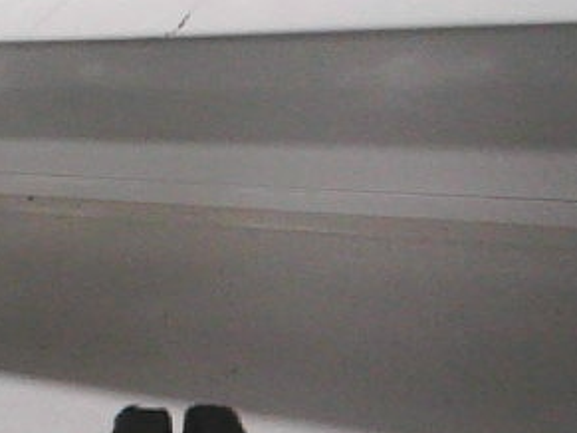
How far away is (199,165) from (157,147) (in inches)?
1.32

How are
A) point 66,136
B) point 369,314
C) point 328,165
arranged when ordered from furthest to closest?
point 66,136, point 328,165, point 369,314

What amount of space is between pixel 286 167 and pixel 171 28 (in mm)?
438

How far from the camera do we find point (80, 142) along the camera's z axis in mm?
723

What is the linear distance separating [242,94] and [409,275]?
15.9 centimetres

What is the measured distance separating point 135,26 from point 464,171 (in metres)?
0.41

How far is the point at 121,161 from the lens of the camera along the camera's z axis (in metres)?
0.72

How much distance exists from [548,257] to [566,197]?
3.7 cm

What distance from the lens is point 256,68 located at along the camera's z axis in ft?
2.08

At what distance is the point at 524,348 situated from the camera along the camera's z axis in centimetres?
54.5

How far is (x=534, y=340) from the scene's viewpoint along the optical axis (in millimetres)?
549

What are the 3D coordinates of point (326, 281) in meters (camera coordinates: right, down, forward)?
(0.023, 0.041, 0.622)

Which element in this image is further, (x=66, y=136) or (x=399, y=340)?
(x=66, y=136)

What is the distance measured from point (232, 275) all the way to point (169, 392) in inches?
4.65

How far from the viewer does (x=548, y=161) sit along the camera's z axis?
0.59 m

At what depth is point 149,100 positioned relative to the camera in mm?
679

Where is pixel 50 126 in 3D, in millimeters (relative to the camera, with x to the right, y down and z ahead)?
(-179, -68, 726)

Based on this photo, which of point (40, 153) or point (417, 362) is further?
point (40, 153)

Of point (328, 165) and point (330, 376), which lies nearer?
point (330, 376)

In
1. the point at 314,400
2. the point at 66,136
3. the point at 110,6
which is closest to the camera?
the point at 110,6

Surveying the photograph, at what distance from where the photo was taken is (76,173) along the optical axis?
2.421 feet

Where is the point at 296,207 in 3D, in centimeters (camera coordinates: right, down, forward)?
(0.5, -0.6, 67.5)

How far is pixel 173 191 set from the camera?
0.71 m
